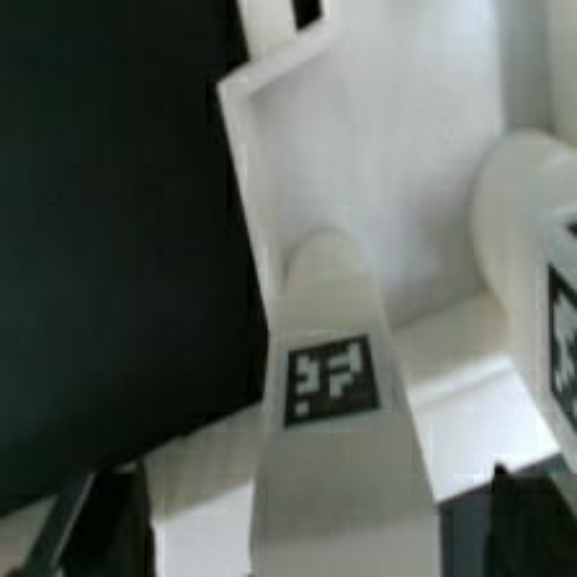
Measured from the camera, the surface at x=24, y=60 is 13.9 cm away.
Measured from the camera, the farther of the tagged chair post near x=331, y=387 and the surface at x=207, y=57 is the surface at x=207, y=57.
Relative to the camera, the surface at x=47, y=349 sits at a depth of 16.1 cm.
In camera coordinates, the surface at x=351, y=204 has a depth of 14.4 cm.
